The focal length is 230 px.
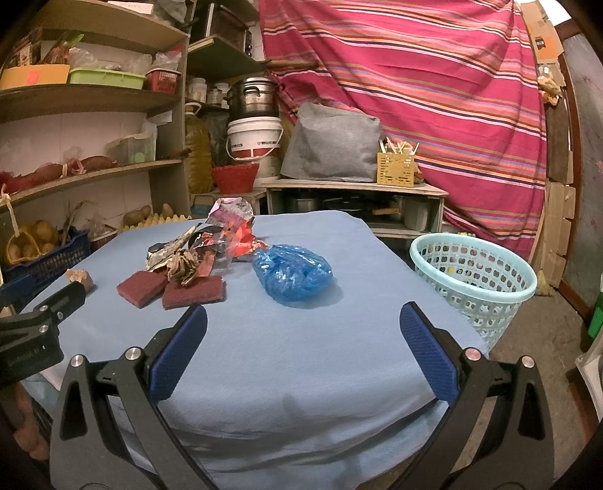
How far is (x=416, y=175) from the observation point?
94.9 centimetres

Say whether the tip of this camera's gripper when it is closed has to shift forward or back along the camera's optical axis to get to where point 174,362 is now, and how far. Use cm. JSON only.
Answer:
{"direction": "back", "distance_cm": 5.8}

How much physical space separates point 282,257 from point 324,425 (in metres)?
0.195

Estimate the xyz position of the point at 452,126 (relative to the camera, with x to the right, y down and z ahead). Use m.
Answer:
(0.814, -0.611, 0.948)

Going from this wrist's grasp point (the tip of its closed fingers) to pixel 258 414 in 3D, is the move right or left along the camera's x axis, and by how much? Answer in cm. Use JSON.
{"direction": "left", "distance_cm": 3.3}

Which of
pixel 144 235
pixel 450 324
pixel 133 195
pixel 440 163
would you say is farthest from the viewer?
pixel 440 163

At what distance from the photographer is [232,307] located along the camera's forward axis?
10.29 inches

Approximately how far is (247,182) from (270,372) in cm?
91.6

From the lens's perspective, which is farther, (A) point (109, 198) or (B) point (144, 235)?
(A) point (109, 198)

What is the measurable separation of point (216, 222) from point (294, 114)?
107.7 cm

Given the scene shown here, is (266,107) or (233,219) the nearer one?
(233,219)

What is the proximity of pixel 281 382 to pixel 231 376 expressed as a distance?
0.043 m

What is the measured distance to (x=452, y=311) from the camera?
22.2 cm

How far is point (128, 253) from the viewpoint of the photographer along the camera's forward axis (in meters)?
0.435

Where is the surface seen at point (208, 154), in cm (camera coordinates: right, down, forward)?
(-48.8, -44.9, 110.2)

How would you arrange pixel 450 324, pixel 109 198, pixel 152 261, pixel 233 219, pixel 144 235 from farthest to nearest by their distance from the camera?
pixel 109 198 > pixel 144 235 > pixel 233 219 > pixel 152 261 > pixel 450 324

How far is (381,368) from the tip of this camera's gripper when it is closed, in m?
0.107

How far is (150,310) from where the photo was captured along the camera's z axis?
0.246 m

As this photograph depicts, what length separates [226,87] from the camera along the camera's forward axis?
1.187 m

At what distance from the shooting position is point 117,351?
0.170 metres

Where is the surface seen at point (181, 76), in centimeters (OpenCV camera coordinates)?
(-52.9, -72.2, 73.6)

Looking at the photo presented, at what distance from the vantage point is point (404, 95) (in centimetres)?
97.2

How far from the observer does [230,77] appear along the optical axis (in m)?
1.187

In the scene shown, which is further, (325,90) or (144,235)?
(325,90)

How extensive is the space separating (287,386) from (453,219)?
1.352m

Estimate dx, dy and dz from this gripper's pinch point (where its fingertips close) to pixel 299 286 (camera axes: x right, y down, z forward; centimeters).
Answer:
(-0.3, 1.4, 12.1)

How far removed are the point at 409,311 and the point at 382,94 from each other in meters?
1.257
